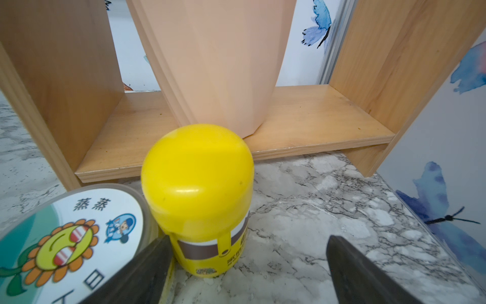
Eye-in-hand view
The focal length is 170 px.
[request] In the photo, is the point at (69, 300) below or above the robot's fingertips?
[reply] below
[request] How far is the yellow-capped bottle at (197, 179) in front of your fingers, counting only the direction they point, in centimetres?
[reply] about 1.3 cm
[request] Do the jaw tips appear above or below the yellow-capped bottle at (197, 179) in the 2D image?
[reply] below
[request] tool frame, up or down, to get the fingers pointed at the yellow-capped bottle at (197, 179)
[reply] up
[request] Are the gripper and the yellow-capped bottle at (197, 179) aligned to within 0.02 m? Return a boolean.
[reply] false
